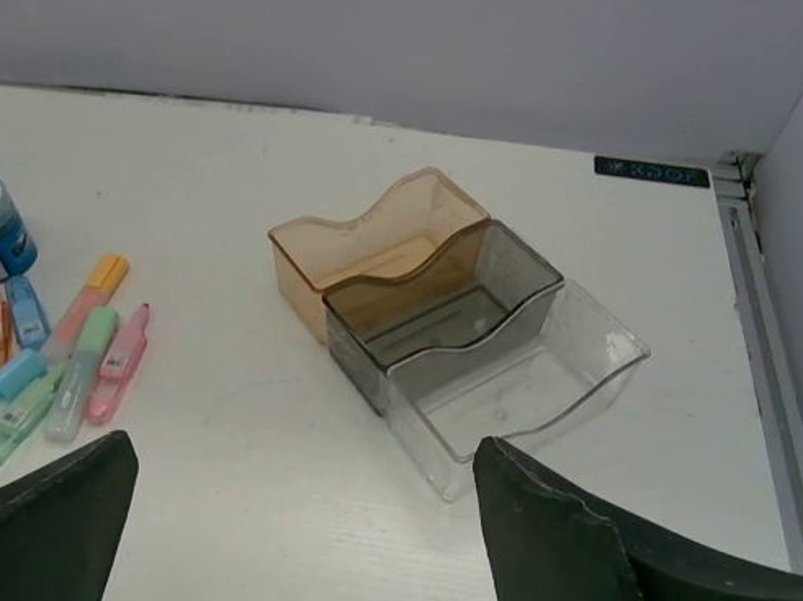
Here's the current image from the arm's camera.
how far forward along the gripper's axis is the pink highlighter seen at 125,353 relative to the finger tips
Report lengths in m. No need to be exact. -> around 0.25 meters
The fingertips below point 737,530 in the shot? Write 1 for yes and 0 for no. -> 0
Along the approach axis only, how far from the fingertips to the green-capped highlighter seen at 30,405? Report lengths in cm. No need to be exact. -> around 20 centimeters
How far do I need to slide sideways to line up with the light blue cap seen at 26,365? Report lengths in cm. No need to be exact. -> 23 centimeters to the left
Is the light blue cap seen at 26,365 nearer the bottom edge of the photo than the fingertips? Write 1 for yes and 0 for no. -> 0
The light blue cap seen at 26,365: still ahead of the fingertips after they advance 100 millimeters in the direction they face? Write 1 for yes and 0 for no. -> 1
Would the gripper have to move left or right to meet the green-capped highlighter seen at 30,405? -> left
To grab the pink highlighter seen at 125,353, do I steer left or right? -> left
